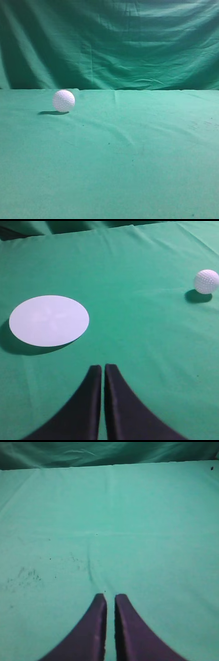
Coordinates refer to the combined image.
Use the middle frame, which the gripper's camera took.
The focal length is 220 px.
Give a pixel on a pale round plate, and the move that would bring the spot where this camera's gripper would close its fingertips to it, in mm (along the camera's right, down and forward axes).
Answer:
(48, 321), offset (-89, -42, 217)

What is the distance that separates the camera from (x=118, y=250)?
21.31 inches

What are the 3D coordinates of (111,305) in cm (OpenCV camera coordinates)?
(0.3, -4.2, 37.6)

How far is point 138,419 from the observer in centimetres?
7.2

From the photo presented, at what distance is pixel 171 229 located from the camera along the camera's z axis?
633mm

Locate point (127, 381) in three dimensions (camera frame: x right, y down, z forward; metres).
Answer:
(0.021, 0.059, 0.264)

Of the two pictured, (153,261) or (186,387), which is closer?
(186,387)

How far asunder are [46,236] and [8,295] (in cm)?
30.7

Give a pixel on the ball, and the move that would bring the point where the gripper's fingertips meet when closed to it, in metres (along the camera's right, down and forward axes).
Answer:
[207,282], offset (0.158, -0.105, 0.241)

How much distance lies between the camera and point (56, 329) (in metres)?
0.326

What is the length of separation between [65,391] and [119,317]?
0.478 ft

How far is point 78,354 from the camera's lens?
0.297 metres

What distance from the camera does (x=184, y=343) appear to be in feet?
1.004

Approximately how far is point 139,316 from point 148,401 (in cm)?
14.5

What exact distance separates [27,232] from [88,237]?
7.00 inches

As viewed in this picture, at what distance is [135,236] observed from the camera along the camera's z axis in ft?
1.987

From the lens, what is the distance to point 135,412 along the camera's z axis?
7.6cm

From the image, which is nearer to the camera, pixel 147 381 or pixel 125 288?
pixel 147 381

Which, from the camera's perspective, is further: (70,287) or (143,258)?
(143,258)
